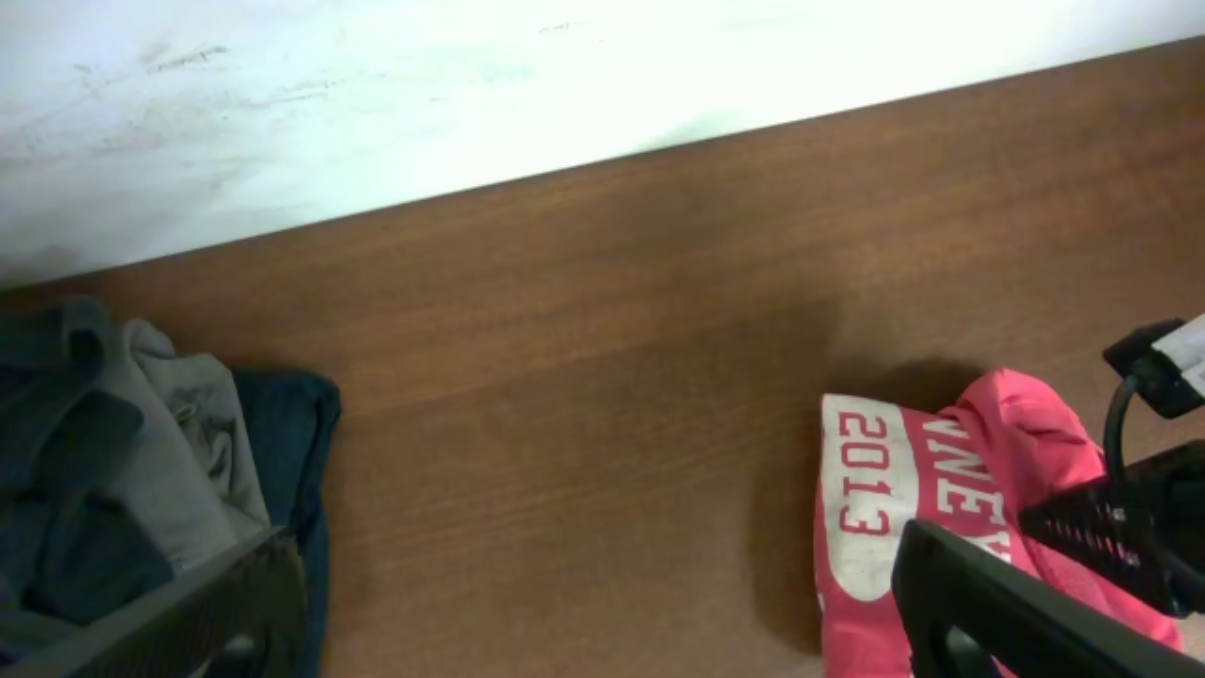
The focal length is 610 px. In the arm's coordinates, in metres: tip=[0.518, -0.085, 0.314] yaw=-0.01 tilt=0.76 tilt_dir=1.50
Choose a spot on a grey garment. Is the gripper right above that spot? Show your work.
Grey garment: pixel (185, 483)
Going straight down, the gripper lands at: (570, 535)
Gap right in the picture ~ -0.200 m
Gap up in the picture ~ 0.023 m
Picture right, in the arm's axes = (cos(yaw), sin(yaw)) = (cos(-0.01), sin(-0.01)) = (1.000, -0.010)
Picture up, in the arm's axes = (-sin(yaw), cos(yaw)) = (0.010, 1.000)
Move = gap right * picture right + gap up * picture up = -0.200 * (1.000, -0.010) + 0.023 * (0.010, 1.000) = (-0.200, 0.025) m
Target = tip + move = (0.518, -0.085) + (-0.200, 0.025) = (0.318, -0.060) m
Distance to move = sqrt((-0.200)**2 + 0.025**2) = 0.202 m
Lined up (within 0.02 m)? 0.202 >= 0.02, so no
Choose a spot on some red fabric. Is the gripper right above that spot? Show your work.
Red fabric: pixel (955, 468)
Going straight down, the gripper lands at: (570, 535)
Gap right in the picture ~ 0.241 m
Gap up in the picture ~ 0.042 m
Picture right, in the arm's axes = (cos(yaw), sin(yaw)) = (cos(-0.01), sin(-0.01)) = (1.000, -0.010)
Picture up, in the arm's axes = (-sin(yaw), cos(yaw)) = (0.010, 1.000)
Move = gap right * picture right + gap up * picture up = 0.241 * (1.000, -0.010) + 0.042 * (0.010, 1.000) = (0.241, 0.040) m
Target = tip + move = (0.518, -0.085) + (0.241, 0.040) = (0.759, -0.045) m
Distance to move = sqrt(0.241**2 + 0.040**2) = 0.244 m
Lined up (within 0.02 m)? 0.244 >= 0.02, so no
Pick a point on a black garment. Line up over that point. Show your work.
Black garment: pixel (290, 398)
Going straight down, the gripper lands at: (570, 535)
Gap right in the picture ~ -0.175 m
Gap up in the picture ~ 0.078 m
Picture right, in the arm's axes = (cos(yaw), sin(yaw)) = (cos(-0.01), sin(-0.01)) = (1.000, -0.010)
Picture up, in the arm's axes = (-sin(yaw), cos(yaw)) = (0.010, 1.000)
Move = gap right * picture right + gap up * picture up = -0.175 * (1.000, -0.010) + 0.078 * (0.010, 1.000) = (-0.174, 0.080) m
Target = tip + move = (0.518, -0.085) + (-0.174, 0.080) = (0.344, -0.005) m
Distance to move = sqrt((-0.174)**2 + 0.080**2) = 0.192 m
Lined up before the move (within 0.02 m)? 0.192 >= 0.02, so no
